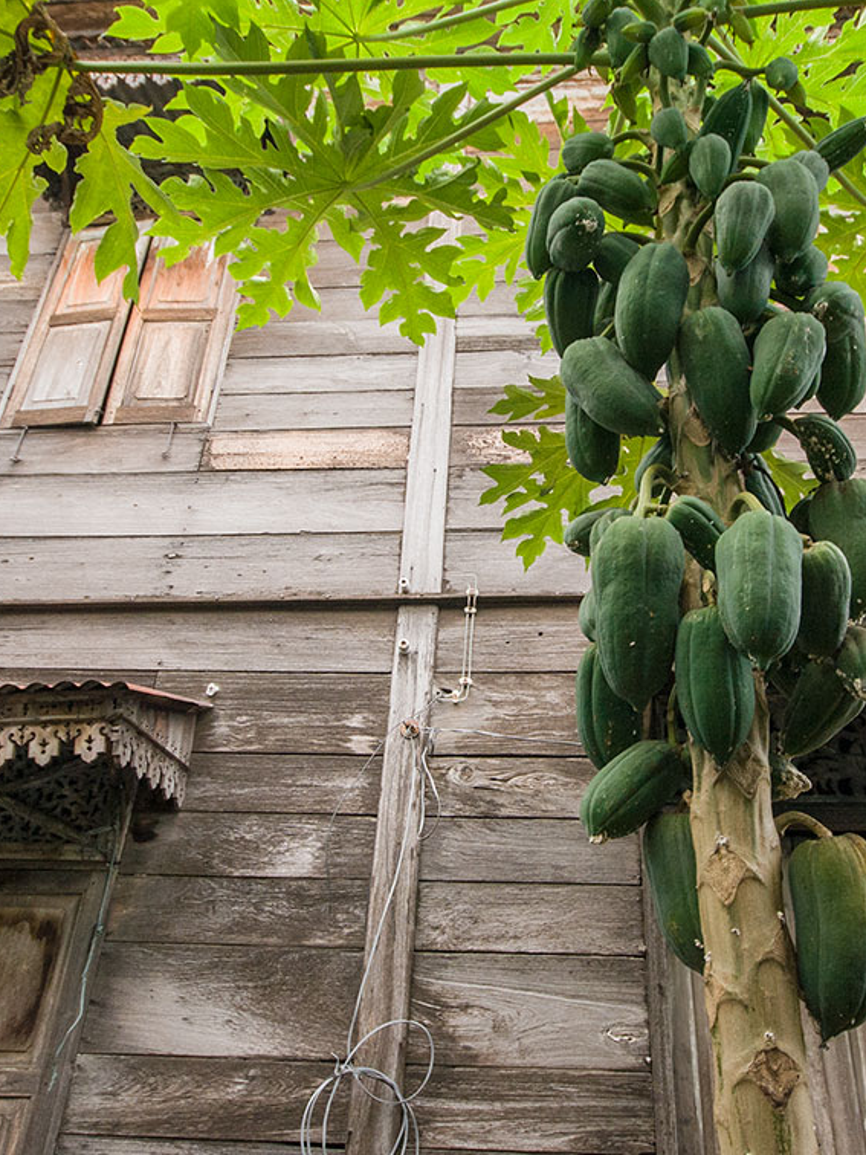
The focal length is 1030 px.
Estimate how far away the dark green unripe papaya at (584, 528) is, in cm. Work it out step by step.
Edge pixels: (616, 507), (572, 552)
Real size: about 8.8 cm
Size in the image = sqrt((616 - 572)^2 + (552 - 507)^2) = 63 px
Distance = focal length * real size / size in the image = 1030 * 8.8 / 63 = 143.9 cm
